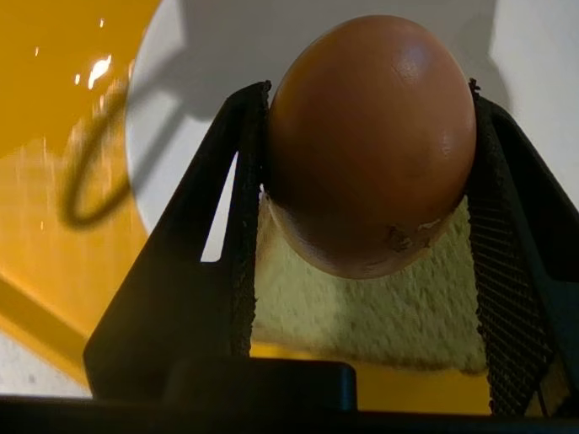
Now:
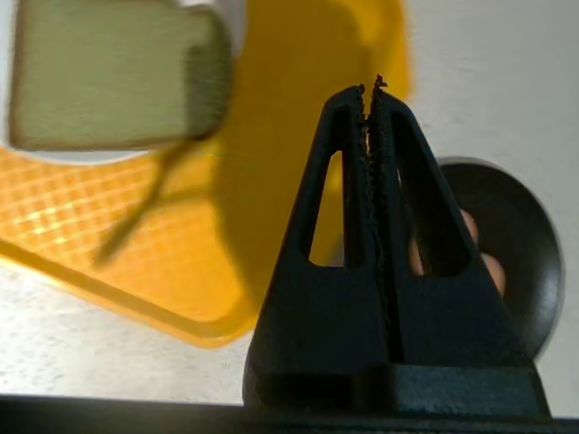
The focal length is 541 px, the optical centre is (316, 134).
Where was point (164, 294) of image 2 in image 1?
out of view
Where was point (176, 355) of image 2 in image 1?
out of view
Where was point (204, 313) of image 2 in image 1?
out of view
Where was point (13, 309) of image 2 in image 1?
out of view
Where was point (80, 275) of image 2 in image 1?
out of view
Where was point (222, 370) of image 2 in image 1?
out of view
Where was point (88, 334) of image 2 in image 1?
out of view
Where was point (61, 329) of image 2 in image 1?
out of view
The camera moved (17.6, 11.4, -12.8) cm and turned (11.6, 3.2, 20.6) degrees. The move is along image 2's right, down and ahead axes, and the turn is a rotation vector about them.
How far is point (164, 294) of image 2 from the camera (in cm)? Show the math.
Same point in image 1: out of view, so can't triangulate
Depth ≈ 38.1 cm
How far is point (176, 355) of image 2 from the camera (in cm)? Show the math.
Same point in image 1: out of view, so can't triangulate
Depth ≈ 38.6 cm
